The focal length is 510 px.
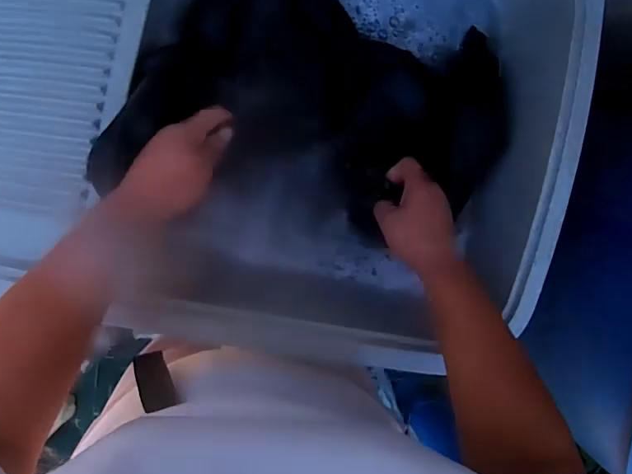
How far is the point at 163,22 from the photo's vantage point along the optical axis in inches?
21.75

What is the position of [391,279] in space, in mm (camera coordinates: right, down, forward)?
(99, 55, 658)

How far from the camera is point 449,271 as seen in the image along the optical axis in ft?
1.564

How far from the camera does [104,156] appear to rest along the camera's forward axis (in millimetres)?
429

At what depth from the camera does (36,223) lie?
18.60 inches

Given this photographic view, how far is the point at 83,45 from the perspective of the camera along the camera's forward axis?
44.8 centimetres

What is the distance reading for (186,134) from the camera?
423 millimetres

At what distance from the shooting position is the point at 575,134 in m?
0.507

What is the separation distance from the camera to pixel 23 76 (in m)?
0.437

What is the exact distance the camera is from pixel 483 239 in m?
0.620
